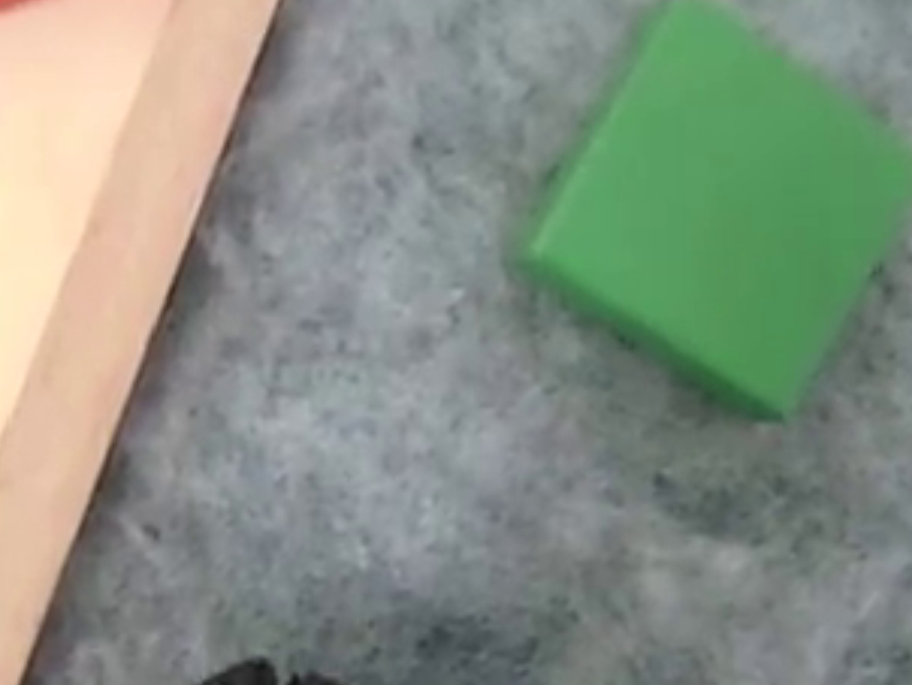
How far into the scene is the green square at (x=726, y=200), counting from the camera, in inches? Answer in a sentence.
Looking through the camera, the green square at (x=726, y=200) is about 6.0 inches away.
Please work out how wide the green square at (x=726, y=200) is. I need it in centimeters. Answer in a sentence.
Edge to edge, the green square at (x=726, y=200) spans 3.6 centimeters.
